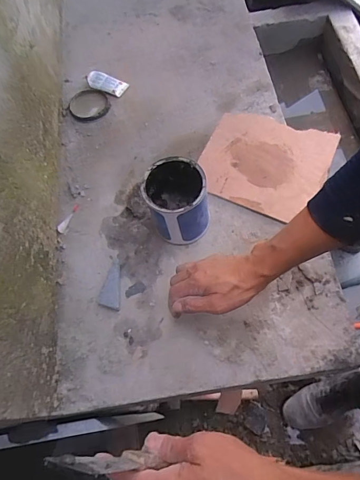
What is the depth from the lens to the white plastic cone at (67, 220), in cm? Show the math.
Edge pixels: (78, 205), (57, 234)
True span across the view ~ 6.7 cm
Span in pixels = sqrt((78 - 57)**2 + (234 - 205)**2) = 36 px
Focal length ~ 360 px
Depth = focal length * true span / span in pixels = 360 * 6.7 / 36 = 67.0 cm
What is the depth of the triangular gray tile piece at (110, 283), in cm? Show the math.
Edge pixels: (115, 259), (113, 310)
True span across the view ~ 8.5 cm
Span in pixels = sqrt((115 - 113)**2 + (310 - 259)**2) = 51 px
Depth = focal length * true span / span in pixels = 360 * 8.5 / 51 = 60.0 cm
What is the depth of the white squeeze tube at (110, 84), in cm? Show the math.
Edge pixels: (86, 76), (126, 91)
True span across the view ~ 9.4 cm
Span in pixels = sqrt((126 - 86)**2 + (91 - 76)**2) = 43 px
Depth = focal length * true span / span in pixels = 360 * 9.4 / 43 = 78.7 cm
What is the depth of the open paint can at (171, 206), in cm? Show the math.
Edge pixels: (175, 157), (175, 245)
True span across the view ~ 14.8 cm
Span in pixels = 245 - 157 = 88 px
Depth = focal length * true span / span in pixels = 360 * 14.8 / 88 = 60.5 cm
